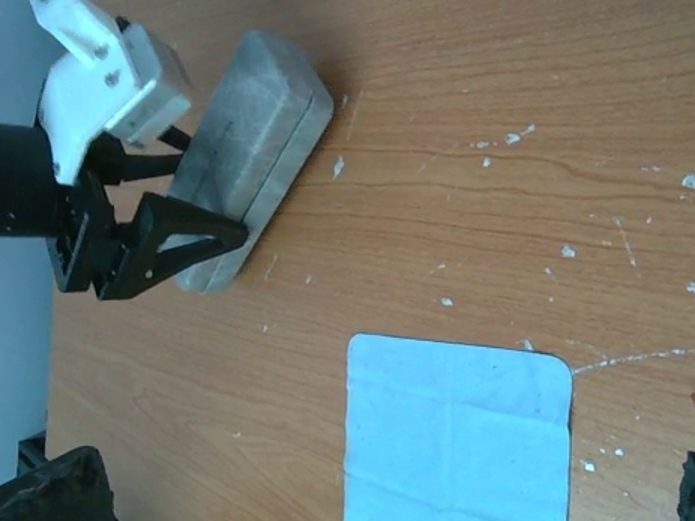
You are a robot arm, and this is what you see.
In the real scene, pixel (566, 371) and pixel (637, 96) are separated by 4.6 inches, point to point.
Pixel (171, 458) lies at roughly 18.8 inches from the camera.
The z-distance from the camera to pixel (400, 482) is 12.2 inches.
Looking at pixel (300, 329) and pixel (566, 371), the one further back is pixel (300, 329).
